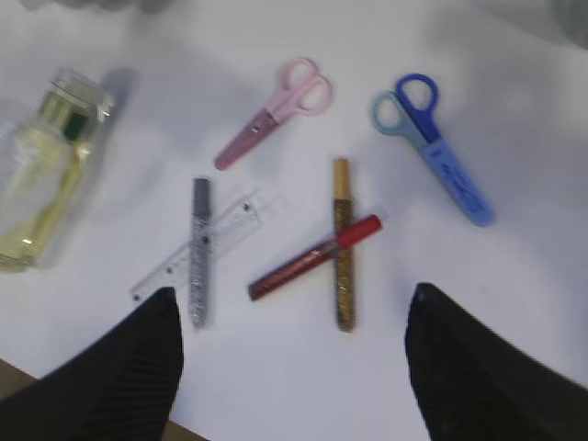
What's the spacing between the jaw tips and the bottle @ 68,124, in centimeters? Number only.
39

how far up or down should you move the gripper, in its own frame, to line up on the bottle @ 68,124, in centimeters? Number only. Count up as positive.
-4

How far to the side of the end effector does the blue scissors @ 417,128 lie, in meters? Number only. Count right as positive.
0.10

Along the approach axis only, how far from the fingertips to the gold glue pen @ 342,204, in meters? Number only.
0.21

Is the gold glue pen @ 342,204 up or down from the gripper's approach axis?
down

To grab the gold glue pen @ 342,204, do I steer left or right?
right

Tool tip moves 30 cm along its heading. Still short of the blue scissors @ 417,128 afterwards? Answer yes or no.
no

